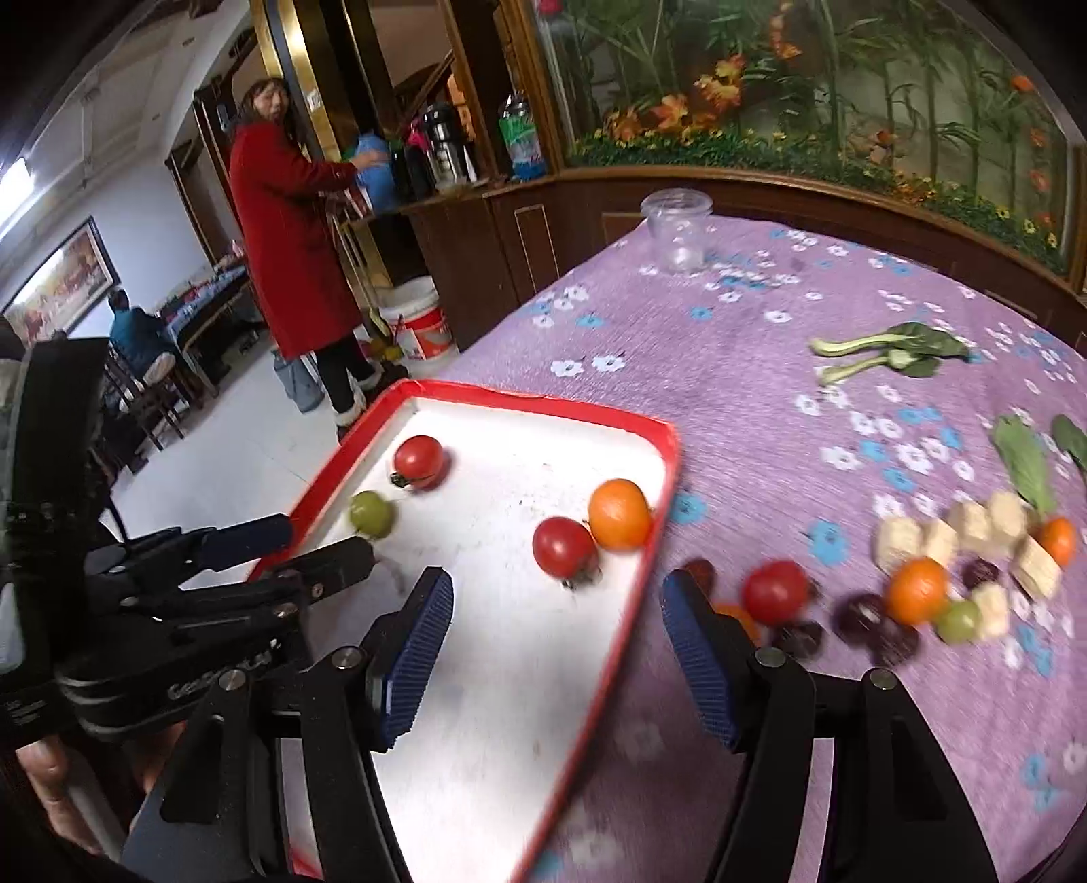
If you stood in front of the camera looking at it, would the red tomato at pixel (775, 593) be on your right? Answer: no
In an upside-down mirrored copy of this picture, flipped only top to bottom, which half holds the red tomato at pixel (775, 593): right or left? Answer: right
